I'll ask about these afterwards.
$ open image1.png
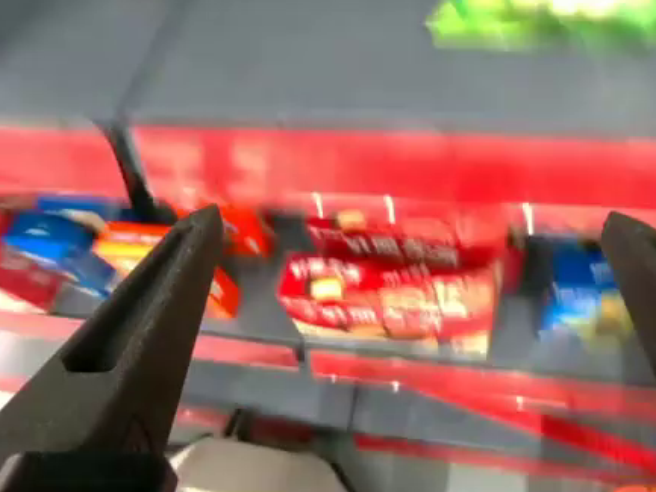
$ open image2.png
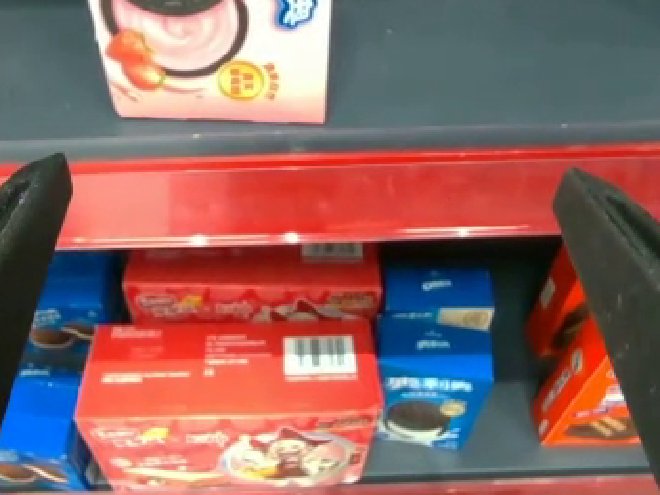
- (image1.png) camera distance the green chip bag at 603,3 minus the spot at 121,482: 172 millimeters
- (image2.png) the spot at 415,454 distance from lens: 591 millimeters
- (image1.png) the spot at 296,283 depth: 548 millimeters
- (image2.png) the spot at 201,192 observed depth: 244 millimeters
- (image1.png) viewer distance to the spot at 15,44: 350 millimeters
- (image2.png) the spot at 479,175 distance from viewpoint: 253 millimeters
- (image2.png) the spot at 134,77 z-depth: 240 millimeters
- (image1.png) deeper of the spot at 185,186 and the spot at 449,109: the spot at 185,186
